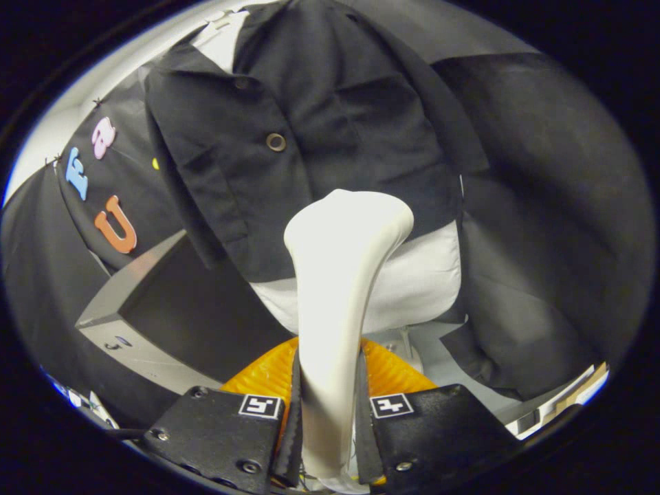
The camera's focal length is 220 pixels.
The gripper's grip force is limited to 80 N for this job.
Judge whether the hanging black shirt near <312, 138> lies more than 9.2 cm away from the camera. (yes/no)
yes
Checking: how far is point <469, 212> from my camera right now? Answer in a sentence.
That's 62.4 cm.
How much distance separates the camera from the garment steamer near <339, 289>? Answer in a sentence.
I'd estimate 12.2 cm.
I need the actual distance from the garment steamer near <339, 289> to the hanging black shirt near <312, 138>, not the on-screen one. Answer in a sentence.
I get 18.8 cm.
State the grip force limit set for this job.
80 N
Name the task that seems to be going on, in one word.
Steaming
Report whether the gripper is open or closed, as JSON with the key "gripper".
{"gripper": "closed"}
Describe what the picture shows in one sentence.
A gripper with black jaws and orange parts holds a smooth white handheld object up in front of a dark buttoned garment, with colorful letters on a dark surface to the left.
